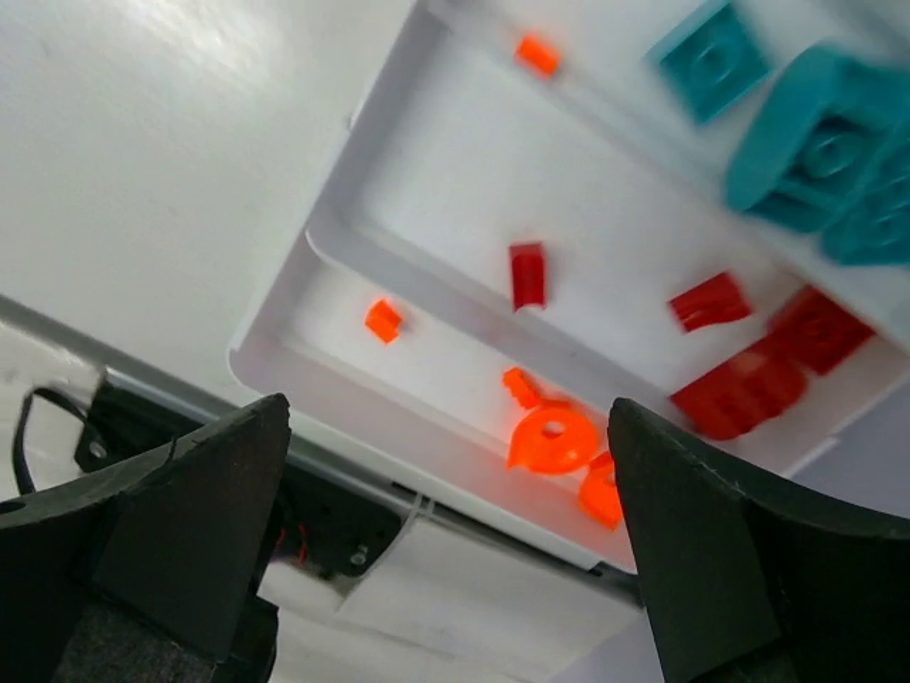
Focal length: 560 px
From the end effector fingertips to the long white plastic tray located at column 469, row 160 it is 13 cm.
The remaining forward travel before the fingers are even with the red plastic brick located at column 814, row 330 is 9 cm.
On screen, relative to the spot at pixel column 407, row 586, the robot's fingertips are higher.
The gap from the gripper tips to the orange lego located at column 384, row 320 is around 14 cm.
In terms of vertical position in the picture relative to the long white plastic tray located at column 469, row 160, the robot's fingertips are further down.
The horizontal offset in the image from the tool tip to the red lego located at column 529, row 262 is 3 cm right.
